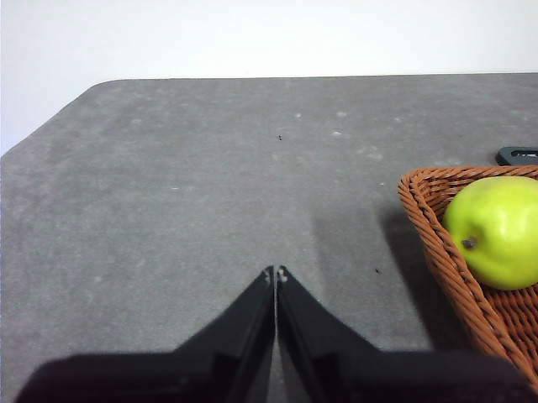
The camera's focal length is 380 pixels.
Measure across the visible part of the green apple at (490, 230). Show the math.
Physical size ≈ 7.2 cm
Opposite edges: (490, 177), (490, 285)
Size in the image = 285 - 177 = 108 px
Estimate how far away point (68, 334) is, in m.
0.255
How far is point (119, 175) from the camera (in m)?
0.434
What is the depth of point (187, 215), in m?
0.367
